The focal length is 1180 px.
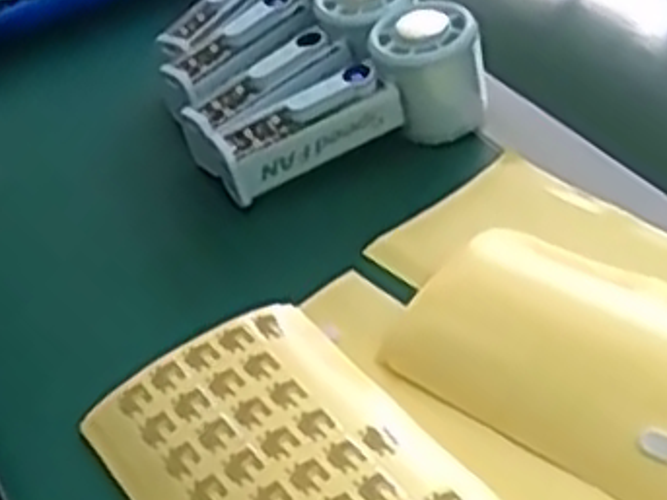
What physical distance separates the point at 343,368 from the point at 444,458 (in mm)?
66

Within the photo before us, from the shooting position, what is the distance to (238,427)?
480 millimetres

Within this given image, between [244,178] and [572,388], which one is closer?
[572,388]

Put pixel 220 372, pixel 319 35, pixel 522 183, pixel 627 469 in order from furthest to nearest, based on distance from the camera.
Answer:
pixel 319 35 → pixel 522 183 → pixel 220 372 → pixel 627 469

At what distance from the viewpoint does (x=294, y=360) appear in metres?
0.51

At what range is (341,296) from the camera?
55.5 cm

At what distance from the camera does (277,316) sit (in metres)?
0.54

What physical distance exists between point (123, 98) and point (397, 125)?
177mm

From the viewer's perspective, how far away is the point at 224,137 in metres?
0.62

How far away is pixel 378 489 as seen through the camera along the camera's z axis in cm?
44.8

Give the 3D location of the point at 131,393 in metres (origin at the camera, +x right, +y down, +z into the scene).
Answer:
(-0.087, 0.062, 0.510)

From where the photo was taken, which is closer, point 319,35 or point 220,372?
point 220,372

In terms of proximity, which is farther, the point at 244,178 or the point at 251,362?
the point at 244,178

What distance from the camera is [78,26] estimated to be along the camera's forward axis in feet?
2.54

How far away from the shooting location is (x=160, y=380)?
0.51 m

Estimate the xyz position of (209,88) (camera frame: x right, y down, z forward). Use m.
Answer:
(-0.069, -0.090, 0.655)

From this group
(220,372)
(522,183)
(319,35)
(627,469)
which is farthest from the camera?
(319,35)

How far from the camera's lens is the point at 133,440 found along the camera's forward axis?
490mm

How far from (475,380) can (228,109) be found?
0.747ft

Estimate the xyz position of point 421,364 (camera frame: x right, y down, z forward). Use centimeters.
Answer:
(3.8, 5.0, 51.0)

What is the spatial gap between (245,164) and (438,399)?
0.590 feet

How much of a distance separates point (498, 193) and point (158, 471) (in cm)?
22.9

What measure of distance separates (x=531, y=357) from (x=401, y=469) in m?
0.08
